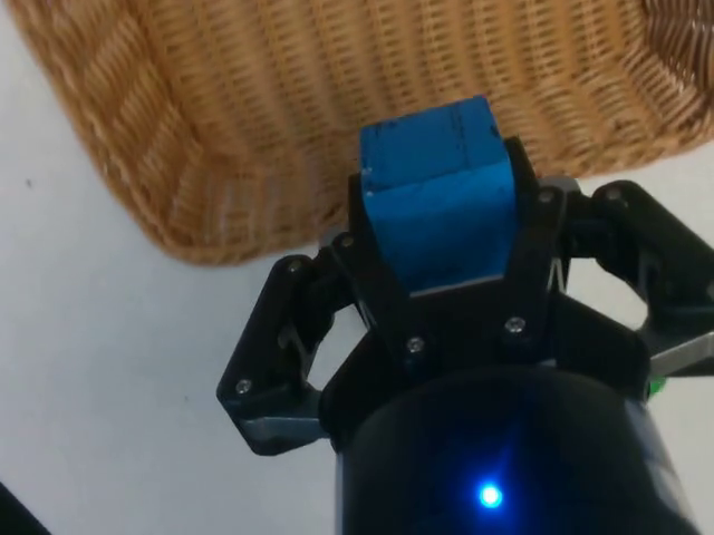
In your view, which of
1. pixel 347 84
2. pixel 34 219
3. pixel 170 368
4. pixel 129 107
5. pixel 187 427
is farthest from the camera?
pixel 187 427

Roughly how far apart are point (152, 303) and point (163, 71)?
0.529ft

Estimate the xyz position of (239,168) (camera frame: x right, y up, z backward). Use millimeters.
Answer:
(-65, 60, -370)

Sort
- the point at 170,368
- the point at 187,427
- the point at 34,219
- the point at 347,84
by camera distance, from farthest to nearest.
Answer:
the point at 187,427 > the point at 170,368 > the point at 34,219 > the point at 347,84

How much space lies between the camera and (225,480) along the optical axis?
0.551 m

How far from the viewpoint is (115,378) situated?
1.578ft

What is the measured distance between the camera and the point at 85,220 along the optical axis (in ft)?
1.330

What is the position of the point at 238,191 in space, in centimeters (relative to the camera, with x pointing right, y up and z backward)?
(-6.5, 4.8, -36.7)

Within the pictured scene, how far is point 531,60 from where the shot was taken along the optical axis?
13.61 inches

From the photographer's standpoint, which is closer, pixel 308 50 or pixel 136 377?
pixel 308 50

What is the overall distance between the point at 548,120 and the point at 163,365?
301 millimetres

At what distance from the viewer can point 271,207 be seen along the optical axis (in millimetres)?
357

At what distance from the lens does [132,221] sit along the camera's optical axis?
407 mm

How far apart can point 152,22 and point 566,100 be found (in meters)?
0.207

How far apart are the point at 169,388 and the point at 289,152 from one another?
0.215 m

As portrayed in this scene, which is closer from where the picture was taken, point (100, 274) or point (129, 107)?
point (129, 107)

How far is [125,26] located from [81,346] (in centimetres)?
23.1

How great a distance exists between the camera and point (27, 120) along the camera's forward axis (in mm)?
368

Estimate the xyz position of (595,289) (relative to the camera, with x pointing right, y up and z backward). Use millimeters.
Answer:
(154, -6, -446)

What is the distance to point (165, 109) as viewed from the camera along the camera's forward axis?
0.347m

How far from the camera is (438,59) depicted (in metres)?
0.343

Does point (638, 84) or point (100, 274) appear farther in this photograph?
point (100, 274)

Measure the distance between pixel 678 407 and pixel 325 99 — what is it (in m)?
0.357
